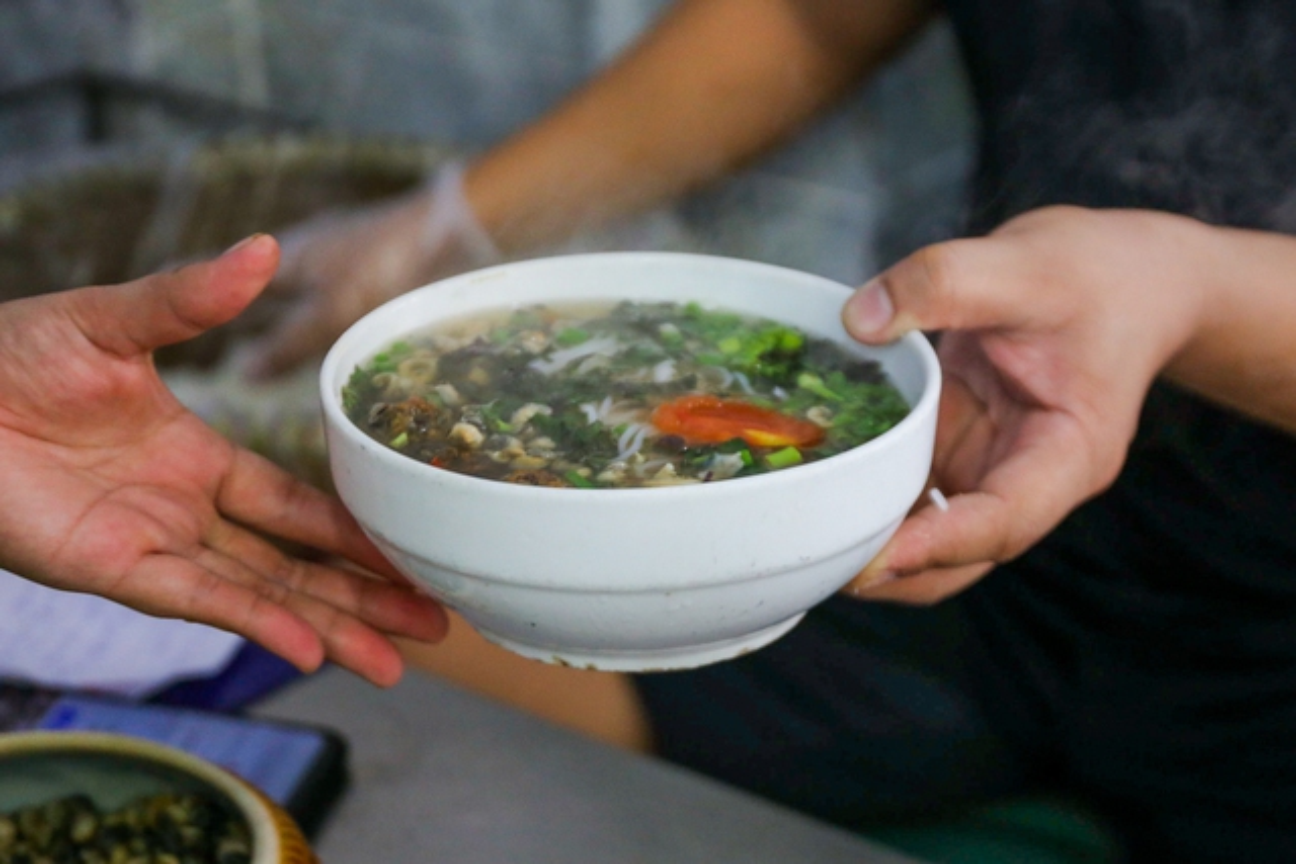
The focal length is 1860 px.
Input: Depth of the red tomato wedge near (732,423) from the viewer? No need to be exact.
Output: Roughly 56 centimetres from the viewpoint.
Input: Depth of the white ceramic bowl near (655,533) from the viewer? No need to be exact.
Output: Roughly 47 centimetres from the viewpoint.
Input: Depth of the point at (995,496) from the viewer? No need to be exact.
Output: Roughly 57 centimetres from the viewpoint.
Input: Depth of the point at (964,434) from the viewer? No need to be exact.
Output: Roughly 63 centimetres from the viewpoint.
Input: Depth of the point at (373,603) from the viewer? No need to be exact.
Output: Roughly 61 centimetres from the viewpoint.
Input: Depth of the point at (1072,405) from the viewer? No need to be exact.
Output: Roughly 59 centimetres from the viewpoint.
